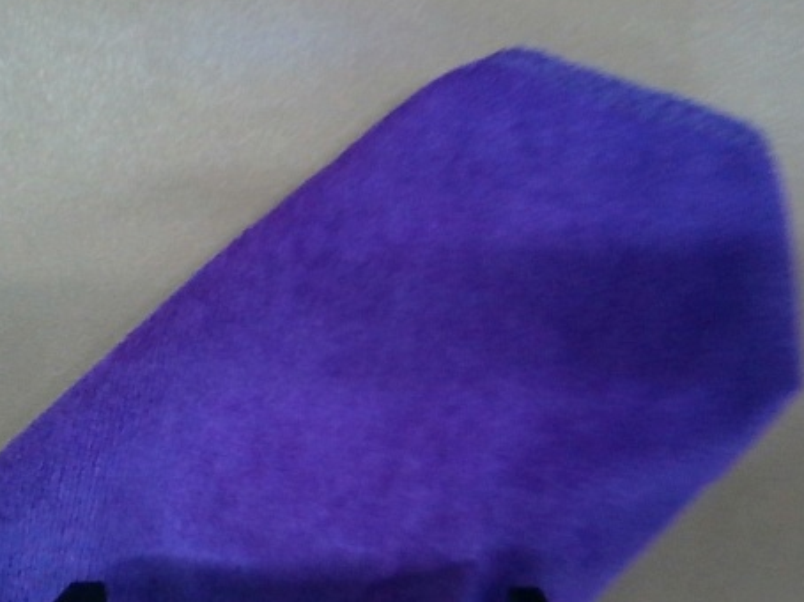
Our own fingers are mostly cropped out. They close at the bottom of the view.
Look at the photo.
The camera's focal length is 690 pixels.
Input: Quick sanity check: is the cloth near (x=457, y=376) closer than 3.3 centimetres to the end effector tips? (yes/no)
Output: No
